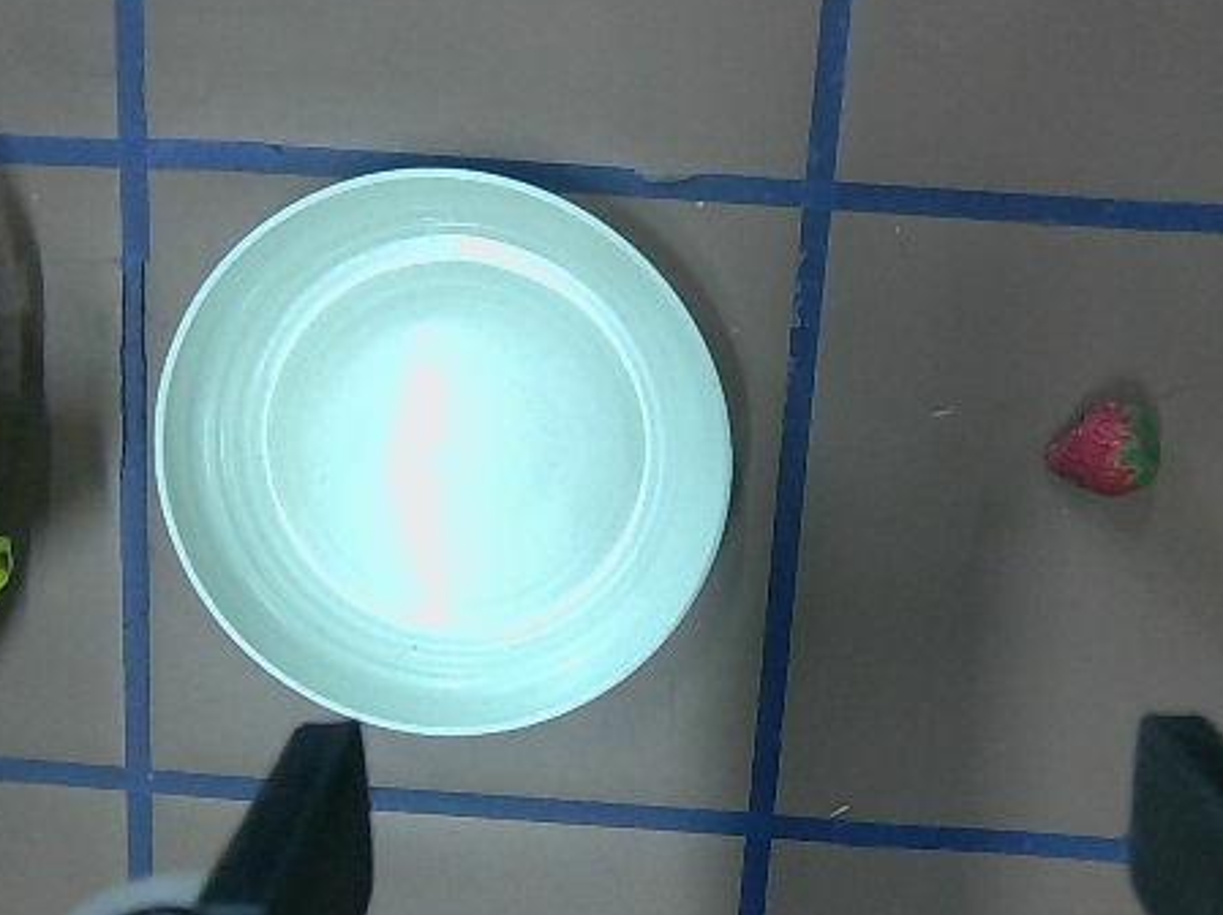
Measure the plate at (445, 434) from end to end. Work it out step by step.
Actual span ≈ 19.9 cm
Opposite edges: (236, 247), (647, 657)
Span in the image = sqrt((647 - 236)^2 + (657 - 247)^2) = 581 px
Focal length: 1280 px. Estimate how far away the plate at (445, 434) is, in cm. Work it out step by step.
Distance = focal length * actual span / span in the image = 1280 * 19.9 / 581 = 43.8 cm
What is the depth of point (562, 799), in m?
0.487
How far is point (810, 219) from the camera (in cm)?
44.3
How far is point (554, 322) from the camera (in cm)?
44.3
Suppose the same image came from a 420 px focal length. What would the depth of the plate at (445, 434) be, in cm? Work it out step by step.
Distance = focal length * actual span / span in the image = 420 * 19.9 / 581 = 14.4 cm
